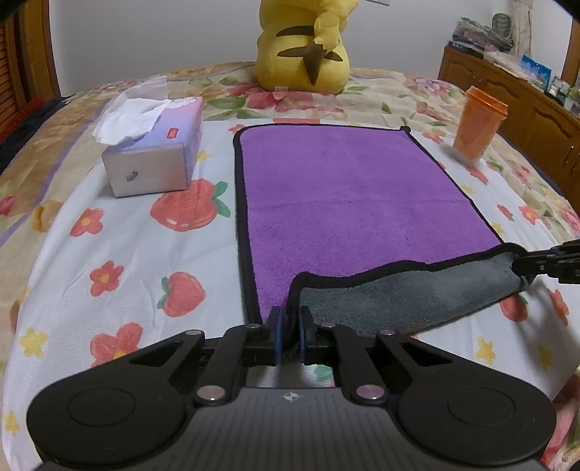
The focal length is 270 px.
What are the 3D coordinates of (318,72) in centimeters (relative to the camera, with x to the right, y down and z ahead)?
(5.5, -39.4, 50.1)

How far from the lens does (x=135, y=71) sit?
111.3 cm

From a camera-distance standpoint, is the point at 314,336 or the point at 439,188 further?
the point at 439,188

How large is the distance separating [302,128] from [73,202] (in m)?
0.328

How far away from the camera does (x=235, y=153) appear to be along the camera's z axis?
0.309m

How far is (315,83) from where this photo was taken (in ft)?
1.726

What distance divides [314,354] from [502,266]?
0.229 m

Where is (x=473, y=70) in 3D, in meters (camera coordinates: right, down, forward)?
(1.131, -1.133, 1.116)

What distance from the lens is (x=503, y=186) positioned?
0.367m

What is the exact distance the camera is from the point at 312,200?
0.852 feet

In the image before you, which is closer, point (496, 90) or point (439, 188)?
point (439, 188)

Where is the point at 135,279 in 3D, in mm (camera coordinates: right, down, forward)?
(-123, 23, 184)

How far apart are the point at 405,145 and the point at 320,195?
22.0cm

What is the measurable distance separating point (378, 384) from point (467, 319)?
179 millimetres

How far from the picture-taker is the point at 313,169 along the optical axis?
296mm

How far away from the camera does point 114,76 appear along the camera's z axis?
1081 millimetres

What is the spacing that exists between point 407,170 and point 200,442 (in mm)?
362

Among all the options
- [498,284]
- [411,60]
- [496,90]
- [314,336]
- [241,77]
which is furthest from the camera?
[411,60]

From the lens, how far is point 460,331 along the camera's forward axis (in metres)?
0.181

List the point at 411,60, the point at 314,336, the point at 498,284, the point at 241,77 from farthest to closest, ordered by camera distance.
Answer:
the point at 411,60, the point at 241,77, the point at 498,284, the point at 314,336

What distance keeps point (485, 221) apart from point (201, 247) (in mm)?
328

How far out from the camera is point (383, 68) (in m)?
1.415
